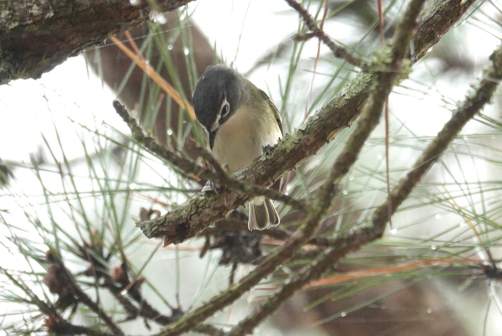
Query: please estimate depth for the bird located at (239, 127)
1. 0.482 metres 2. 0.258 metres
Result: 1
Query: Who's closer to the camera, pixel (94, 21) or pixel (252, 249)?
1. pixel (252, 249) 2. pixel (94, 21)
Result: 2
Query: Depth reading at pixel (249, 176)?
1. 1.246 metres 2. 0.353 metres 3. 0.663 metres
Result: 2
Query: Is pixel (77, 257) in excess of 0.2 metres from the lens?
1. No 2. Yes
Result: 2
